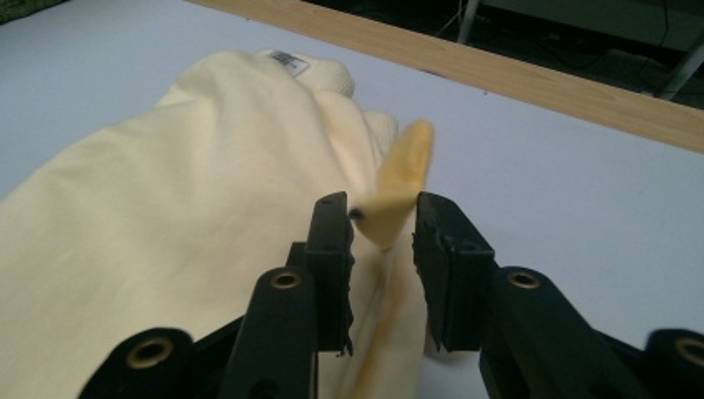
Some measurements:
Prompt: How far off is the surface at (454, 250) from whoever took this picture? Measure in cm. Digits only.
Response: 6.8

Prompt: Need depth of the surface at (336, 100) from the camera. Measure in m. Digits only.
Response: 0.159

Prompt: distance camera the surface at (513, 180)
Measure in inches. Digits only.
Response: 7.7

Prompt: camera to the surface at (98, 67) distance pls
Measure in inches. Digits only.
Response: 9.5

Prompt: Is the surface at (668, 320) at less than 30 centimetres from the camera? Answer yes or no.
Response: Yes.

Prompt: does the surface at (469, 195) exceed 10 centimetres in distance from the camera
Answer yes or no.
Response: Yes.

